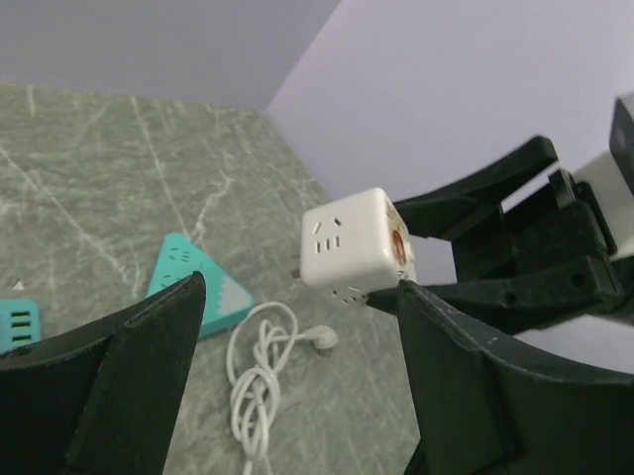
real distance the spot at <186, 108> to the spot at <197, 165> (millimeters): 156
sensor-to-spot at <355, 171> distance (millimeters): 836
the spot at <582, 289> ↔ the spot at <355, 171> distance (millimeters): 675
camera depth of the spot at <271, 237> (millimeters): 639
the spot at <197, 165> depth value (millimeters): 633
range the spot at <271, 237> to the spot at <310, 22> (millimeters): 462
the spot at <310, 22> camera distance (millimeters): 777
